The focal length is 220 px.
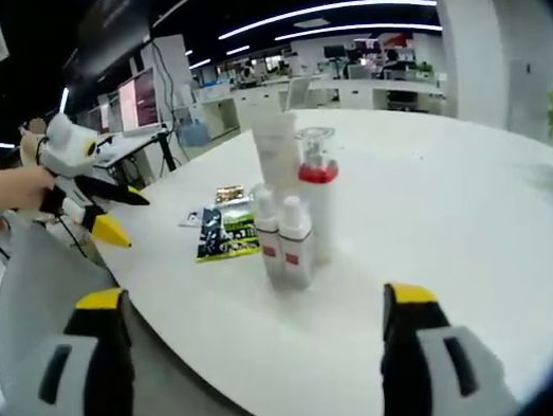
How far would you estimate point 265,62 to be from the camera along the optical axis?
181.42 inches

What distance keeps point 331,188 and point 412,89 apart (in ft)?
7.881

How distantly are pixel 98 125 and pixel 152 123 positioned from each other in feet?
3.202

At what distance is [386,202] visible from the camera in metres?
0.360

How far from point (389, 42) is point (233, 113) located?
435.0 centimetres

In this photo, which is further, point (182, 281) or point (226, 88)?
point (226, 88)

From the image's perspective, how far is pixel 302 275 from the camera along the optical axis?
240 mm

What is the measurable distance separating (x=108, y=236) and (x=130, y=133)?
2.588ft

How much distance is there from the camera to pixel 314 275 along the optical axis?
26.7 centimetres

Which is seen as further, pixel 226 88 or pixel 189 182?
pixel 226 88

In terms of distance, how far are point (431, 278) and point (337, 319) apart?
13.1 centimetres

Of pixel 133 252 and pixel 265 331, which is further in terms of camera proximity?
pixel 133 252

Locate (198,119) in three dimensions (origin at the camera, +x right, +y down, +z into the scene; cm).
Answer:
(-134.1, -153.3, 344.6)

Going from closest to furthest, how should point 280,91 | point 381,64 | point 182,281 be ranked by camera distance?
point 182,281 → point 280,91 → point 381,64

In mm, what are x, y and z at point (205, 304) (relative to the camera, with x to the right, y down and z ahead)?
(-86, 123, 250)

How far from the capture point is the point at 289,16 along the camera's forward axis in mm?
3483

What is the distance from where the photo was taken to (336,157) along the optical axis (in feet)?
1.802

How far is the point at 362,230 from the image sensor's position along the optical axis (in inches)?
12.55

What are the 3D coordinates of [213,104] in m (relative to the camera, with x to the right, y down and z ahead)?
(-1.091, -1.810, 3.462)

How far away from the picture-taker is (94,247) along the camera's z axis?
0.387 meters

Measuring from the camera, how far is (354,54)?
12.198 feet

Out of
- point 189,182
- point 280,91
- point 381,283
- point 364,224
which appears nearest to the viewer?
point 381,283

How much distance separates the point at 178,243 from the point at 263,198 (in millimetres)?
224
